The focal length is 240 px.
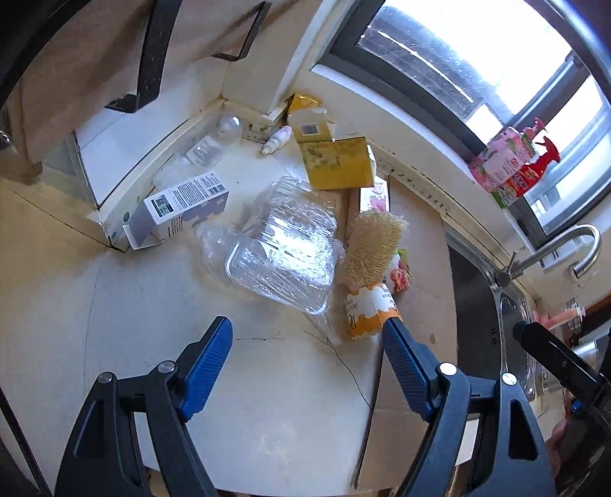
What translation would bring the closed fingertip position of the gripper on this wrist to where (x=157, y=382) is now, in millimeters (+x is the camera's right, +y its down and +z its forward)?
(-49, 6, -71)

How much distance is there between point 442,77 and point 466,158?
8.61 inches

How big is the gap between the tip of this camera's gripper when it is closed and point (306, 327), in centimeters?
12.6

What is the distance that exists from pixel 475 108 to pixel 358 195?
434 mm

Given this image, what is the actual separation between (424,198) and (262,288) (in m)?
0.407

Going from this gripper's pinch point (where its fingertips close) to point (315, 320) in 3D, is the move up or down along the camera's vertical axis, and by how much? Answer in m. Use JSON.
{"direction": "down", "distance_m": 0.034}

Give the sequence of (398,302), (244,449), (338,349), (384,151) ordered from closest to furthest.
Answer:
1. (244,449)
2. (338,349)
3. (398,302)
4. (384,151)

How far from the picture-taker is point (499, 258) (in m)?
0.529

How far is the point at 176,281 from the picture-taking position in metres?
0.213

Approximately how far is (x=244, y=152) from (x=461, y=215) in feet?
1.602

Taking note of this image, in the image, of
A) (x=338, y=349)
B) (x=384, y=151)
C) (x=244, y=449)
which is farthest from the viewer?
(x=384, y=151)

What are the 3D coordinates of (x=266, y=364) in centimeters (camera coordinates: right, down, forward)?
(-3.8, 10.4, 21.4)

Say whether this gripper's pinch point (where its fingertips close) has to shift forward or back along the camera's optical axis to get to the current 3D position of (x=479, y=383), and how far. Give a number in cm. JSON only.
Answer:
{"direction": "back", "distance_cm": 7.3}

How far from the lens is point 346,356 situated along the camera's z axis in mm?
253

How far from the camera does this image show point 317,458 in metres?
0.182

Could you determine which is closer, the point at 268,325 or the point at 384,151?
the point at 268,325

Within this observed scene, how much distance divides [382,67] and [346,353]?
1.784 feet

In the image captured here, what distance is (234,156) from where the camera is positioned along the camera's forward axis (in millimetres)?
319

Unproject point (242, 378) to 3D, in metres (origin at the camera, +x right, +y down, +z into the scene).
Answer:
(-0.059, 0.113, 0.198)

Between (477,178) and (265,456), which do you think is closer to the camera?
(265,456)

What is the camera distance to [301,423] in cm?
19.7

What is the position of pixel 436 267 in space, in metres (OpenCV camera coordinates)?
(0.253, 0.016, 0.403)

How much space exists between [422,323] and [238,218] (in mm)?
303

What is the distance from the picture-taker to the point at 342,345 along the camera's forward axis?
25.8cm

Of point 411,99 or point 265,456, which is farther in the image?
point 411,99

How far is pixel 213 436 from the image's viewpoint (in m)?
0.159

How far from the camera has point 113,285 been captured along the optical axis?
17.8 cm
